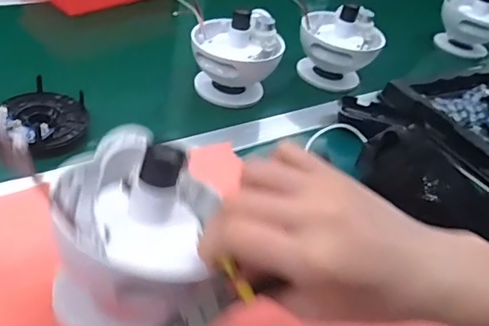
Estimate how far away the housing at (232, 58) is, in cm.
63.1
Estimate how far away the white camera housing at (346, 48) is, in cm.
69.6
